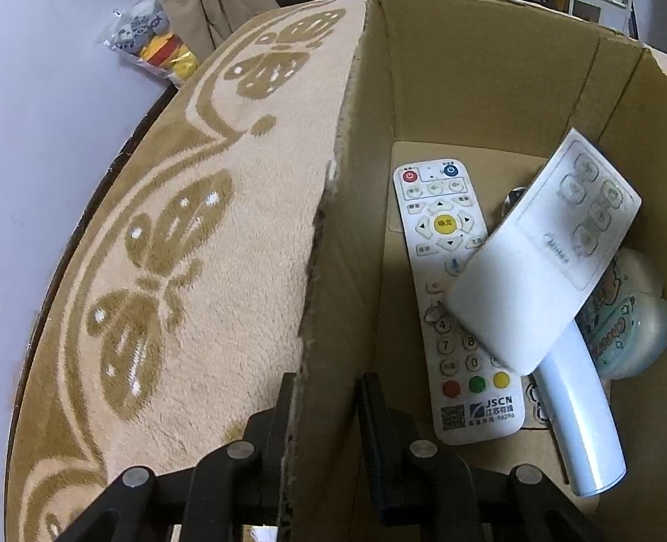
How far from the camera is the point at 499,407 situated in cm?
12.8

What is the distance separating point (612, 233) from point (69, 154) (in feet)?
3.779

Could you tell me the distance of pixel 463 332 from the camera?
0.143 m

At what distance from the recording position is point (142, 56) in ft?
2.525

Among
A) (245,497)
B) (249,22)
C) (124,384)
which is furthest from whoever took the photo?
(249,22)

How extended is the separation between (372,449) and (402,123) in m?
0.184

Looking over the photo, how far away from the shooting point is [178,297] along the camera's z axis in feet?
0.710

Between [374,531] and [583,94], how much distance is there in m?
0.249

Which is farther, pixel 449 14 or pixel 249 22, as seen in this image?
pixel 249 22

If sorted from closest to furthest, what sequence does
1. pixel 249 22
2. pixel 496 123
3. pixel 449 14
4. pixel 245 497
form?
1. pixel 245 497
2. pixel 449 14
3. pixel 496 123
4. pixel 249 22

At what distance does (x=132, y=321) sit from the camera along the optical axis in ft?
0.731

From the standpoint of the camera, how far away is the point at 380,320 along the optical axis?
0.554 ft

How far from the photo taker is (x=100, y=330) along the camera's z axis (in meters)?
0.230

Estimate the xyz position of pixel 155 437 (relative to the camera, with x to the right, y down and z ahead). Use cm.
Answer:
(-11.2, 10.2, 17.8)

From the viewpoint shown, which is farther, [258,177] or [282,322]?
[258,177]

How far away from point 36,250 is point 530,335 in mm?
1110

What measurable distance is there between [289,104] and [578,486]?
1.050ft

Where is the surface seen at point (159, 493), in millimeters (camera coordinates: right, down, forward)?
(-40, 50, 60)

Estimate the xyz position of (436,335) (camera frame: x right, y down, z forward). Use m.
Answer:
(0.045, 0.028, 0.146)

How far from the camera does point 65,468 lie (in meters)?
0.184

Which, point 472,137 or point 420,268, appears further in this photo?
point 472,137

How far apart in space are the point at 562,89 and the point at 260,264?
0.671 ft

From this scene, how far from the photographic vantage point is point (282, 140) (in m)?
0.249
